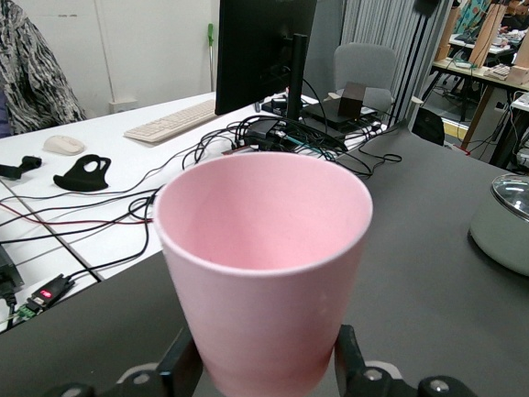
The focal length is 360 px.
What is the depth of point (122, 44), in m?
2.097
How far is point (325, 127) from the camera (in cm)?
122.3
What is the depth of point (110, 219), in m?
0.772
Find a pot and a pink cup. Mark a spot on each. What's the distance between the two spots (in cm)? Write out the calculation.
Pot: pixel (524, 225), depth ~ 69.6 cm
Pink cup: pixel (262, 231), depth ~ 16.3 cm
Difference across the image ~ 47.5 cm
Depth difference = 69.6 - 16.3 = 53.3 cm
Straight-line distance = sqrt(difference across the image**2 + depth difference**2) = sqrt(47.5**2 + 53.3**2) = 71.4 cm
